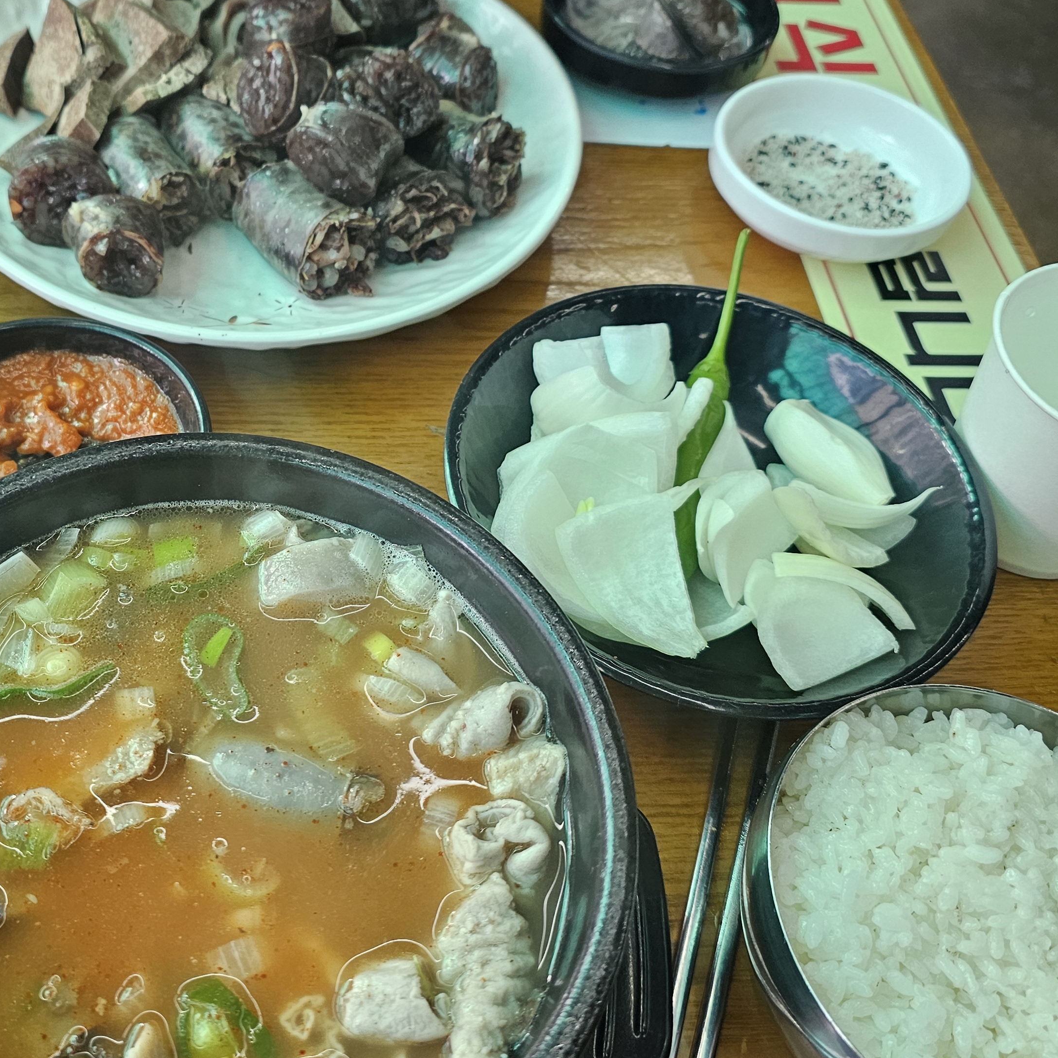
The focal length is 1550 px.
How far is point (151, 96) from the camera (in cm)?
53.8
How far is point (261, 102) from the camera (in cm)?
52.9
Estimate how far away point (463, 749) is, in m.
0.344
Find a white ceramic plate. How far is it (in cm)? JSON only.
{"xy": [224, 257], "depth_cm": 51.8}
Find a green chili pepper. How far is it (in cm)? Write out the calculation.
Location: (709, 417)
Endpoints: (685, 573), (744, 229)
Span in the image = sqrt((744 - 685)**2 + (573 - 229)**2) = 349 px
Actual span ~ 9.9 cm
Distance = focal length * actual span / span in the image = 1550 * 9.9 / 349 = 44.0 cm
